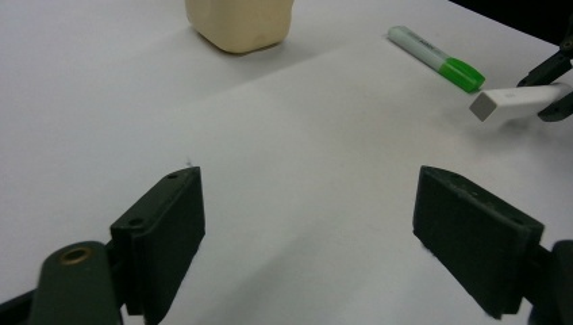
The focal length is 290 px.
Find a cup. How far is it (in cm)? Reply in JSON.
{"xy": [241, 23], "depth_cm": 24.8}
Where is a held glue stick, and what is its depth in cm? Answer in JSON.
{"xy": [518, 100], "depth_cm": 22.5}
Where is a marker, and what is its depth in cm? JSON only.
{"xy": [437, 57], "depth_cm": 31.5}
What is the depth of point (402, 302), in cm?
14.8
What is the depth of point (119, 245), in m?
0.065
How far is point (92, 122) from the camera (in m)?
0.195
